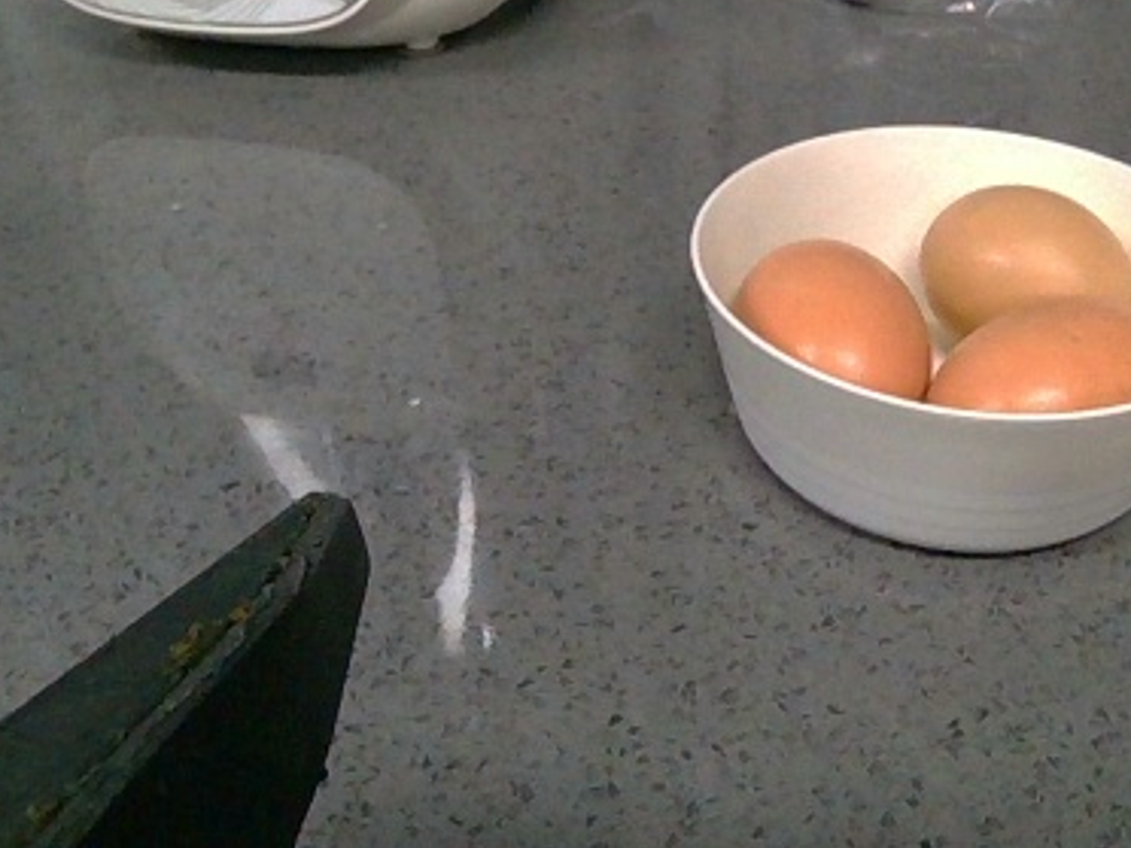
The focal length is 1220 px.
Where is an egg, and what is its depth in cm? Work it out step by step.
Location: (831, 305)
Edge pixels: (756, 268), (928, 353)
Span in the image = sqrt((928 - 756)^2 + (353 - 268)^2) = 192 px
True span ≈ 4.1 cm
Depth = focal length * true span / span in the image = 1220 * 4.1 / 192 = 26.1 cm
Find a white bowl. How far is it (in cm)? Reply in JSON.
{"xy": [931, 475], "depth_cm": 22.3}
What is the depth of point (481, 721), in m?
0.209
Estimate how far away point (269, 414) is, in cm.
28.2
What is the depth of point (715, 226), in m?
0.270
